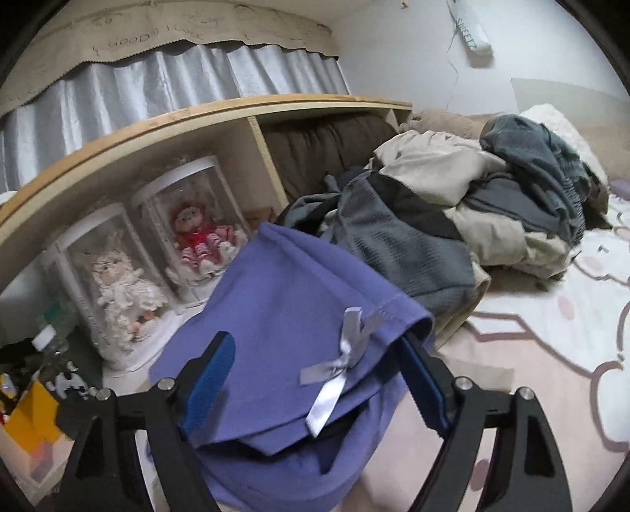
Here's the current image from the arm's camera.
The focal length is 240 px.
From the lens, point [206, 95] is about 510 mm away.
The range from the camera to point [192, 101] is 483 mm.
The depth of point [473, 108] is 749 mm.
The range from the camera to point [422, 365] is 80 mm.
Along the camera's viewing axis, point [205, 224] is 384 mm out.
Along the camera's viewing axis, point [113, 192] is 234 mm out.
